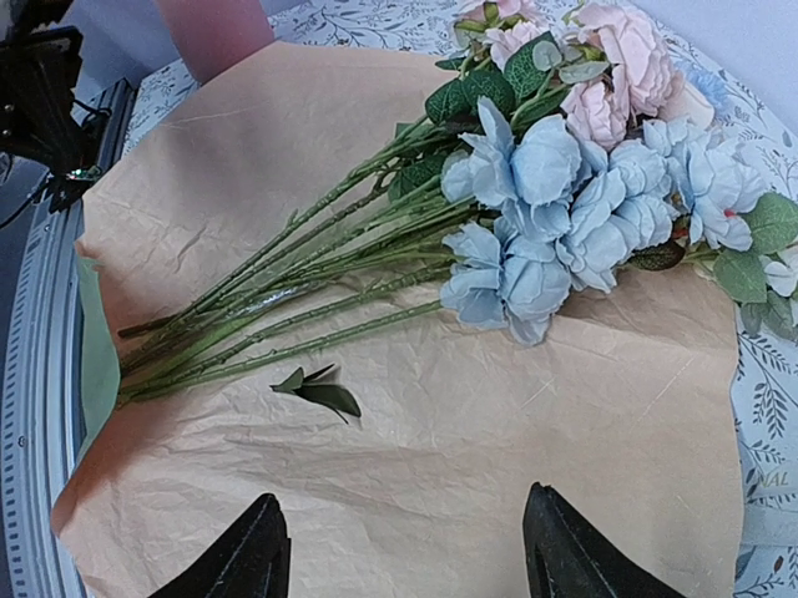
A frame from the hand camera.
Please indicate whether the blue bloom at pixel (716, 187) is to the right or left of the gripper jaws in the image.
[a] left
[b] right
b
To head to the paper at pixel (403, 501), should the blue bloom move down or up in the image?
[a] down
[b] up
a
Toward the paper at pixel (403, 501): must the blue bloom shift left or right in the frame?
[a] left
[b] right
a
